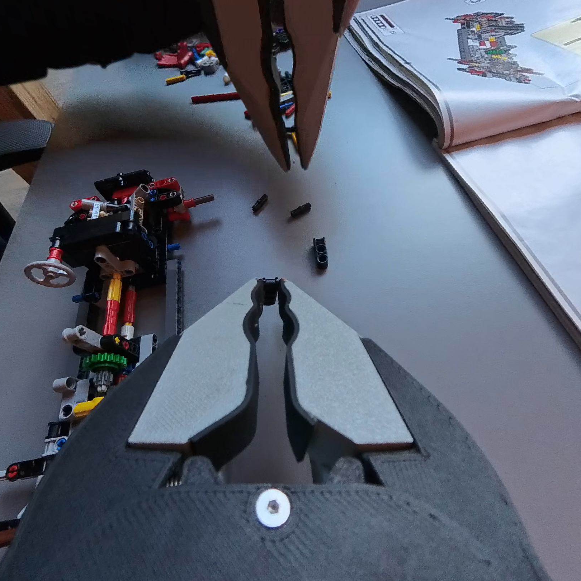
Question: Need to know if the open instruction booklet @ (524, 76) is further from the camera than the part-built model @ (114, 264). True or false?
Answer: True

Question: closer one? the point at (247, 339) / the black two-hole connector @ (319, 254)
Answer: The point at (247, 339)

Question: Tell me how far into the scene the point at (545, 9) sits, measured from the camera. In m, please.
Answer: Approx. 0.309 m

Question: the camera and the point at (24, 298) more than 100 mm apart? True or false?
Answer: True

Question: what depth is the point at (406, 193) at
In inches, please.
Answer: Approx. 8.9 in

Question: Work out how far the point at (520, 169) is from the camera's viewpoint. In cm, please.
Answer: Approx. 22.0 cm

